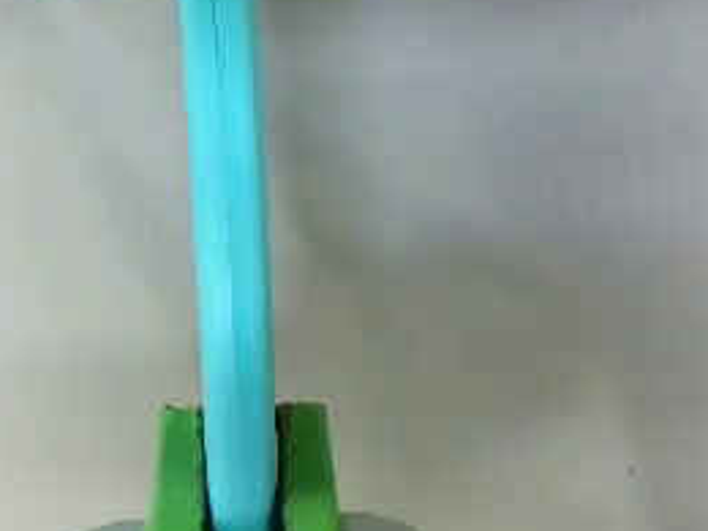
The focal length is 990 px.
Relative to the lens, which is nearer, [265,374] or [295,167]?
[265,374]

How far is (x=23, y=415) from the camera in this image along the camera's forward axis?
0.735 feet

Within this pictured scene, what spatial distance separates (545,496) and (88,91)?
0.130 meters

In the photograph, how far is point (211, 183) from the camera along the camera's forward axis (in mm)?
117

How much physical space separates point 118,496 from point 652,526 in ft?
0.395

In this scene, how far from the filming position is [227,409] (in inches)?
4.66

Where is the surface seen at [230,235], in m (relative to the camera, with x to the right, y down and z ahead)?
(-0.015, -0.003, 0.117)

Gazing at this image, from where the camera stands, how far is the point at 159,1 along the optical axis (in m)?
0.197

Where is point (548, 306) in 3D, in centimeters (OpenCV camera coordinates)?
(3.9, 0.8, 19.7)

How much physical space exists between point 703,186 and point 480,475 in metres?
0.074

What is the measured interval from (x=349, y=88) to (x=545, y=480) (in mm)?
90

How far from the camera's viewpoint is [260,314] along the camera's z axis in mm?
119

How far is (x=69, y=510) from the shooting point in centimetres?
22.8

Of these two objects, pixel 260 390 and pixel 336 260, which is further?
pixel 336 260

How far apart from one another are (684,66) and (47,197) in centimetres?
13.7

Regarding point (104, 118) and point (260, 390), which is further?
point (104, 118)

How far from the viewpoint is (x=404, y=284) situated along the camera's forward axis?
0.201 meters

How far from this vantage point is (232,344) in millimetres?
118

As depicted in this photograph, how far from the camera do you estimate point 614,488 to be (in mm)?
203

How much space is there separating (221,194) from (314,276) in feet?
0.290

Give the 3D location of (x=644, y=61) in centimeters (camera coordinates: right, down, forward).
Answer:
(5.7, -3.8, 18.4)
